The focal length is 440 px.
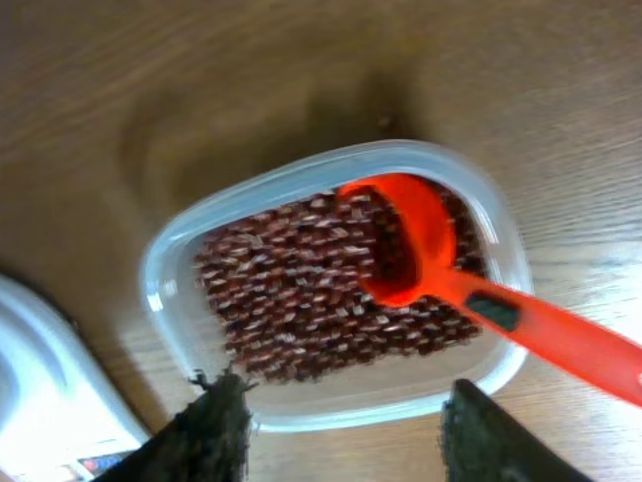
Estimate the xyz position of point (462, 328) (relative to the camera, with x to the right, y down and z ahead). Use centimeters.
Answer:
(6.5, 4.0, 19.5)

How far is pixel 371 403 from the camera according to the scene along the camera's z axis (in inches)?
7.77

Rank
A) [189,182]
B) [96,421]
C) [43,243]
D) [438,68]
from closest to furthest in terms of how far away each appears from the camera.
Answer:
[438,68] → [189,182] → [43,243] → [96,421]

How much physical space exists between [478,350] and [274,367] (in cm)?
10.2

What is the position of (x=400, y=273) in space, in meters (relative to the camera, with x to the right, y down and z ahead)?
(0.037, 0.015, 0.196)

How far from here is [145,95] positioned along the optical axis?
0.244m

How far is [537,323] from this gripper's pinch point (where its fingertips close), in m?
0.072

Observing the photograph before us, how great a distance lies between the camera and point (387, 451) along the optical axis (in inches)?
11.98

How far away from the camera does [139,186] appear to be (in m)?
0.268

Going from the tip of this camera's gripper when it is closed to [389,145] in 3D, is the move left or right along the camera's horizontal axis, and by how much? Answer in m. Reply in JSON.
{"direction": "right", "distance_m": 0.018}

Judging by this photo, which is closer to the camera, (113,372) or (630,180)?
(630,180)

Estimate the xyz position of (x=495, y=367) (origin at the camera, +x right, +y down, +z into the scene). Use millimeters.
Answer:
(71, 52, 172)

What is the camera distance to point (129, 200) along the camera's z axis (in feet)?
0.900

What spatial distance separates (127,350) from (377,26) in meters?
0.278

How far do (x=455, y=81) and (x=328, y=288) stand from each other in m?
0.115

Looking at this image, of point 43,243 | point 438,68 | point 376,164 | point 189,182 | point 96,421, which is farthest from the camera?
point 96,421

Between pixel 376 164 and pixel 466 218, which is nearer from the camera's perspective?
pixel 376 164

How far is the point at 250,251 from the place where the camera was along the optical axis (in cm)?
21.2

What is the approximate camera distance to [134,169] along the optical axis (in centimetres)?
26.4

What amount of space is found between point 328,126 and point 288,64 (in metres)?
0.036

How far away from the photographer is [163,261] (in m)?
0.196

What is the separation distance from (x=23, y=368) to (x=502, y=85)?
1.123 feet

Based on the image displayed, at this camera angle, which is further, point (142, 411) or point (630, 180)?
point (142, 411)

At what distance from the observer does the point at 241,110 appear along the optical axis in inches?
9.16

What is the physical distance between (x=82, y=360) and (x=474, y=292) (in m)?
0.289

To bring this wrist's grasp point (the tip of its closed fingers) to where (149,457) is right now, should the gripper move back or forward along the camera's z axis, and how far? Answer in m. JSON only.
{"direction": "back", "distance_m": 0.033}

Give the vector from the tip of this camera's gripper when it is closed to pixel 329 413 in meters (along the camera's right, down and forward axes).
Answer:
(-0.002, 0.046, 0.109)
